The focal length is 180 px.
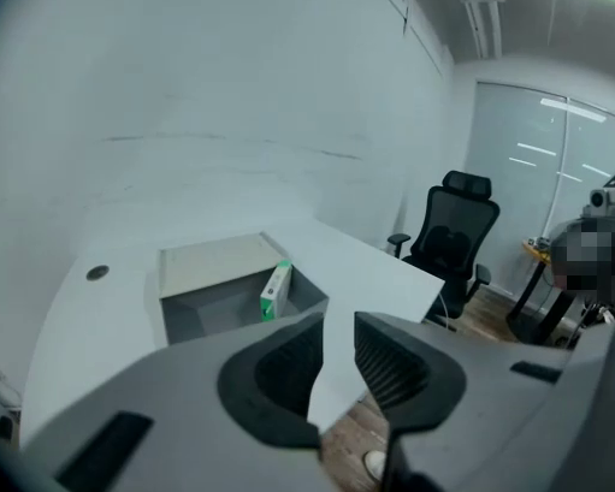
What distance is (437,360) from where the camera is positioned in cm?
5.4

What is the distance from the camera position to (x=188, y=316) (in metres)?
0.249

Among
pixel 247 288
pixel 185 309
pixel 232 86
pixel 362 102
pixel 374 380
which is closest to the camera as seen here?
pixel 374 380

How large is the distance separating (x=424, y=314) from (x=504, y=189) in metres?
1.990

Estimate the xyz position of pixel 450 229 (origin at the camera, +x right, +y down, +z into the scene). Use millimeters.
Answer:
(915, -92, 942)

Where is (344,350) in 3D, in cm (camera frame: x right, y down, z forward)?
(4.8, 14.7, 23.4)

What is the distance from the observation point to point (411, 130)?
950 mm

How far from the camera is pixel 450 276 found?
3.000ft

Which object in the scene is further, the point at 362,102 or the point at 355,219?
the point at 355,219

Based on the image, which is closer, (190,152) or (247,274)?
(247,274)

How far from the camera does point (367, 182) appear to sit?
0.899 meters

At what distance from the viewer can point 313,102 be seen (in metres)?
0.546

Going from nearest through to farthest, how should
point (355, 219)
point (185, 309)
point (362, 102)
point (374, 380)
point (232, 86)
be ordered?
point (374, 380), point (185, 309), point (232, 86), point (362, 102), point (355, 219)

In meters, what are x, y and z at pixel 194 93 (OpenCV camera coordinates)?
(-0.314, -0.382, 0.349)

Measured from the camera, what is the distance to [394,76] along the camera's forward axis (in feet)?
2.202

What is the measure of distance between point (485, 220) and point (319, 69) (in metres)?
1.194

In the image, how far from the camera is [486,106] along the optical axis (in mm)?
959

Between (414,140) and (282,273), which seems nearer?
(282,273)

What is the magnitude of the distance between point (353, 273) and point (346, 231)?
1.840 ft

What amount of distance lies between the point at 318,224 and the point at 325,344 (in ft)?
1.763

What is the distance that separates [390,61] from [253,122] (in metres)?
0.856

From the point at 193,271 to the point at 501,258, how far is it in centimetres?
238.1

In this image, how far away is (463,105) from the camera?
44.56 inches
